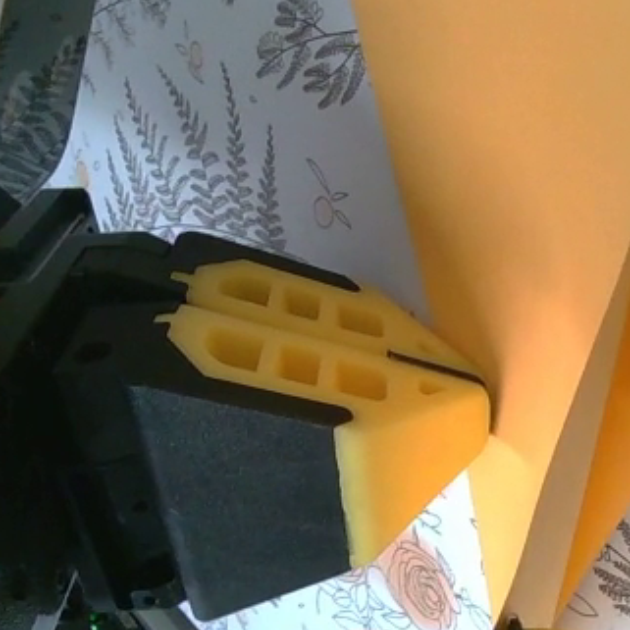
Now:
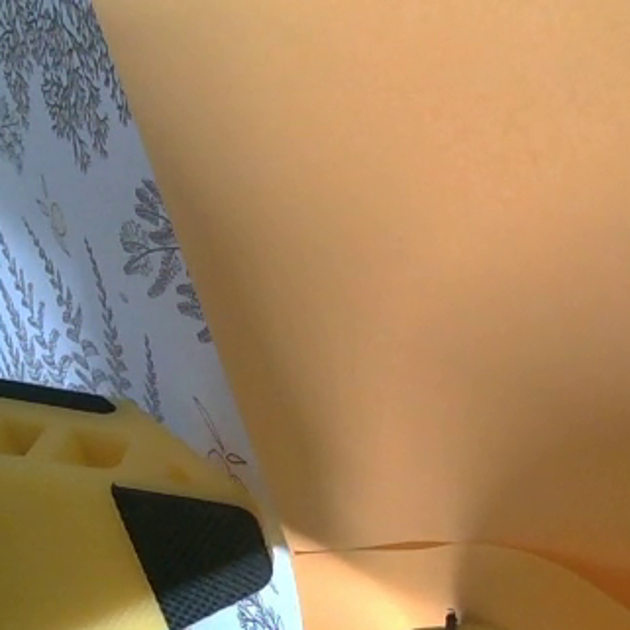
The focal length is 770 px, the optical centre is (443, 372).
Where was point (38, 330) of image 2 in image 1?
[156, 165]
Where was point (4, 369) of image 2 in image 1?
[109, 220]
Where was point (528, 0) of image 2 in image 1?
out of view
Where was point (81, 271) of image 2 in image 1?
[213, 92]
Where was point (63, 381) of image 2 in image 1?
[176, 202]
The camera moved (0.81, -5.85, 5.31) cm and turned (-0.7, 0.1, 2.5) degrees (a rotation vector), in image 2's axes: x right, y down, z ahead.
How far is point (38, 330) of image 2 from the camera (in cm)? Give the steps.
Same point in image 1: (156, 165)
Lens distortion: small
Corrected for the turn = (156, 165) rotated by (0.7, -0.1, -2.5) degrees = (145, 168)
Parallax in y = 168 − 330 = -162 px
Pixels from centre = 168 − 372 = -204 px
Depth = (focal length × move down − pixels from centre × move ahead) / parallax = (770 × (-5.85) − (-204) × 5.31) / (-162) = (-4504.5 − (-1083.24)) / (-162) = -3421.26 / (-162) = 21.1 cm
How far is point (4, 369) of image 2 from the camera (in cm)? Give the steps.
Same point in image 1: (109, 220)
Lens distortion: small
Corrected for the turn = (109, 220) rotated by (0.7, -0.1, -2.5) degrees = (100, 225)
Parallax in y = 225 − 369 = -144 px
Pixels from centre = 225 − 372 = -147 px
Depth = (focal length × move down − pixels from centre × move ahead) / parallax = (770 × (-5.85) − (-147) × 5.31) / (-144) = (-4504.5 − (-780.57)) / (-144) = -3723.93 / (-144) = 25.9 cm
